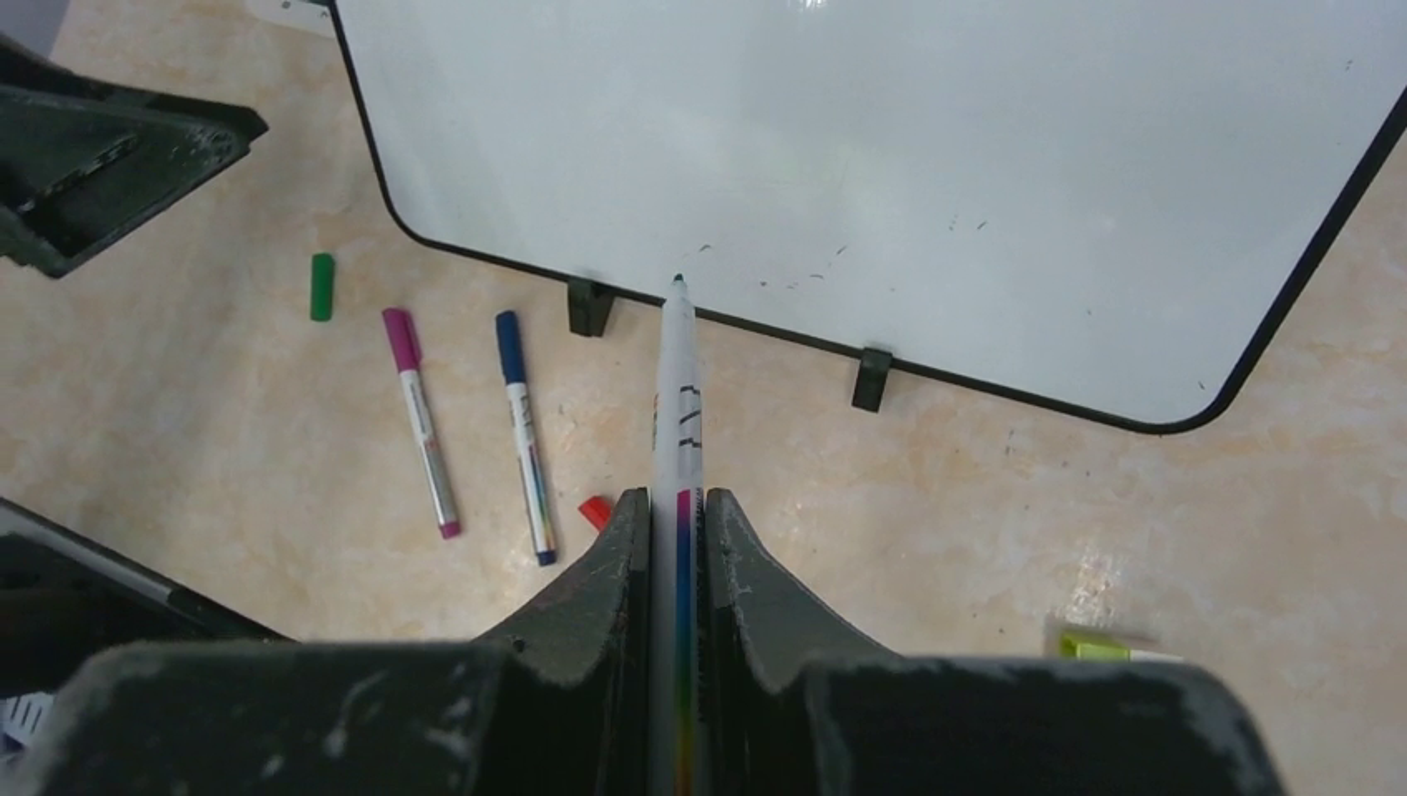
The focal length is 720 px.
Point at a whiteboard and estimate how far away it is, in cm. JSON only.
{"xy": [1009, 191], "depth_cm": 26.0}
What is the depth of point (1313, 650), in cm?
28.8
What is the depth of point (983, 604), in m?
0.324
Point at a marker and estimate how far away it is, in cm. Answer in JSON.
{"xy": [397, 319], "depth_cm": 42.1}
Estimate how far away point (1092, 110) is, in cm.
23.4
